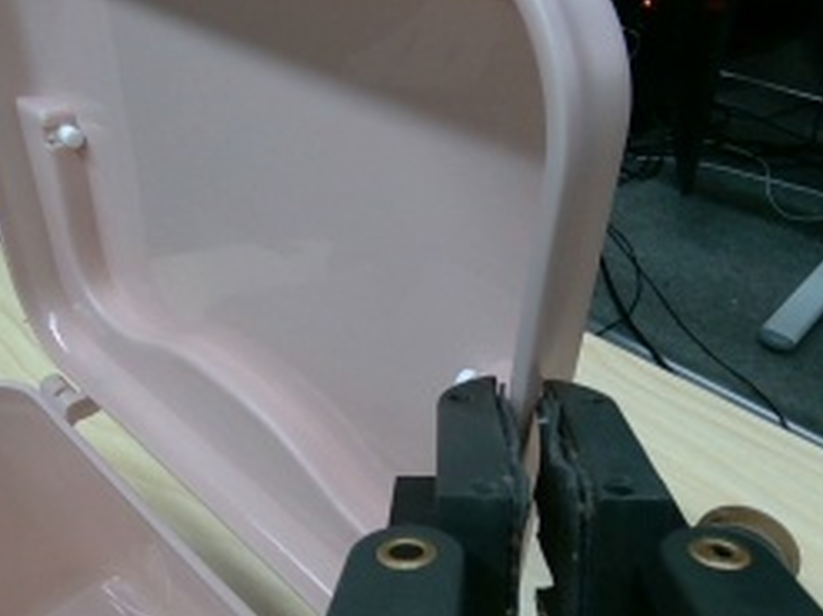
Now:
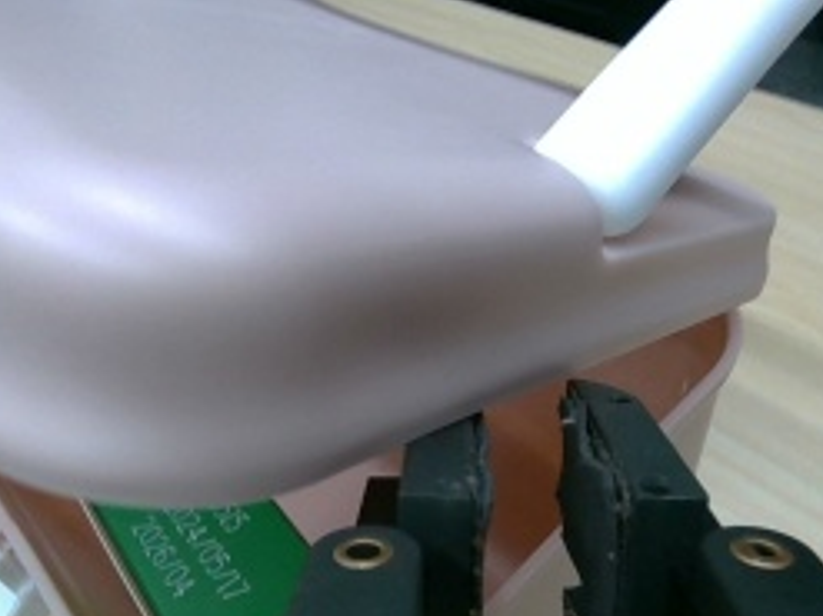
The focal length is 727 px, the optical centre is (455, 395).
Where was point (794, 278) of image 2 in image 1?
hidden
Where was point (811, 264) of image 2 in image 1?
hidden
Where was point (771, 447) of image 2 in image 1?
out of view
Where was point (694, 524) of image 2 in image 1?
on the gripper
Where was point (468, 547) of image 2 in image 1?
on the gripper
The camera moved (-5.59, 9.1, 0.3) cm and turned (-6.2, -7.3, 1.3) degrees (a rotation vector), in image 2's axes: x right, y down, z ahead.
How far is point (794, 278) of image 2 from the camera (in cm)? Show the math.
In image 1: hidden, so can't triangulate
Estimated depth ≈ 34.4 cm
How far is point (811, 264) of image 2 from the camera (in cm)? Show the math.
In image 1: hidden, so can't triangulate
Estimated depth ≈ 34.7 cm
